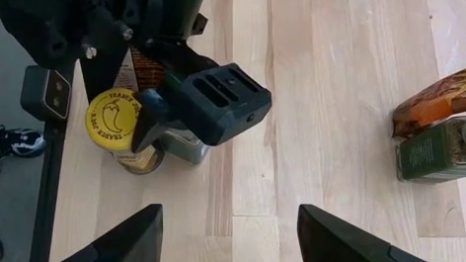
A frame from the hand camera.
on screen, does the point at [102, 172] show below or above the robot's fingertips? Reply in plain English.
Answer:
The point at [102, 172] appears above the robot's fingertips in the photo.
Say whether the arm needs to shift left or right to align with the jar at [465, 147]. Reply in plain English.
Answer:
Looks like right.
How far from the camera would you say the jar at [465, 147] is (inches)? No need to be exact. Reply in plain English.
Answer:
Estimated at 10 inches.
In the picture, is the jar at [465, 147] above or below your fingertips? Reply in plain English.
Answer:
The jar at [465, 147] appears above the fingertips in the picture.
